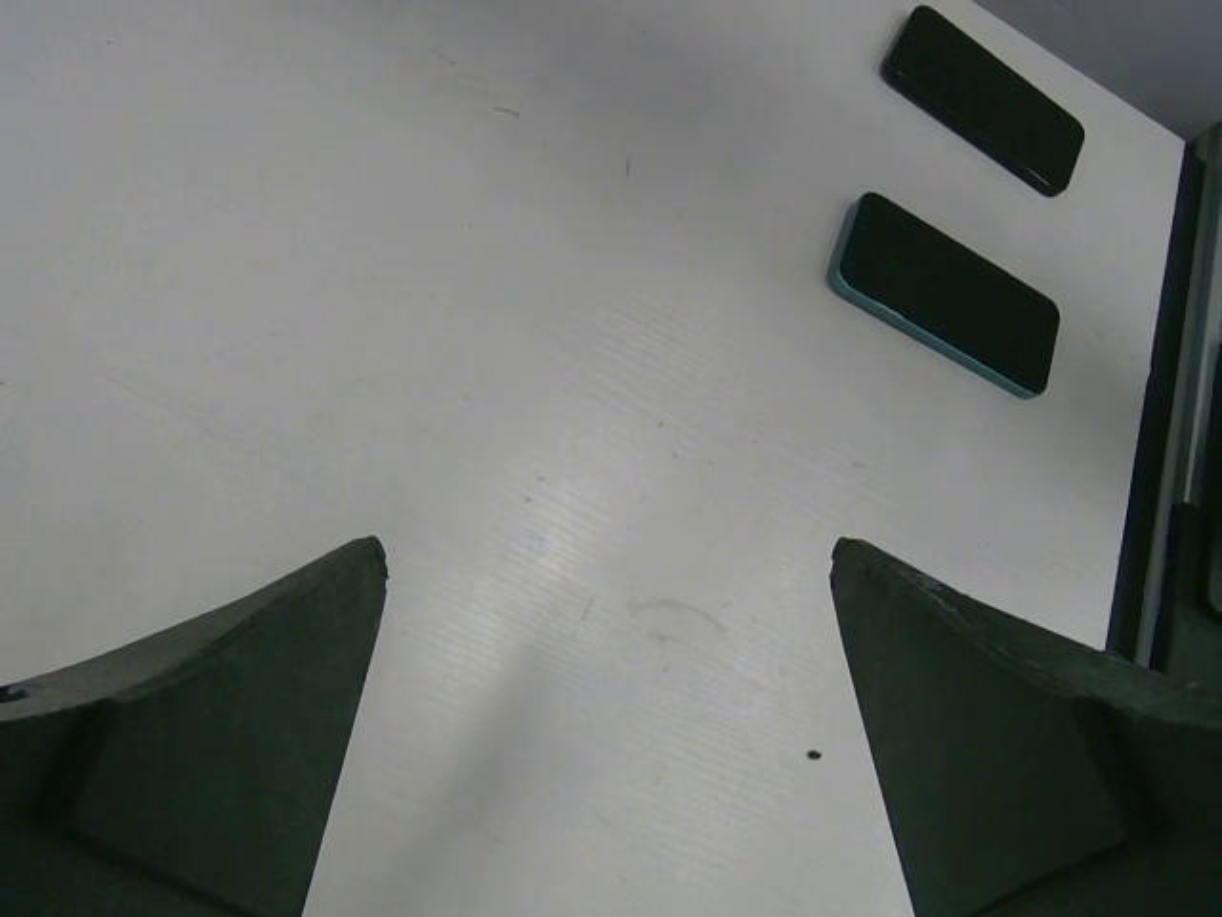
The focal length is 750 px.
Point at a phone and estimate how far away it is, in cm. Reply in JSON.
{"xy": [936, 65], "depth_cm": 47.8}
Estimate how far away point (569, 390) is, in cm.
35.3
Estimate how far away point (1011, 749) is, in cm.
8.3
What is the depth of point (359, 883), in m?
0.28
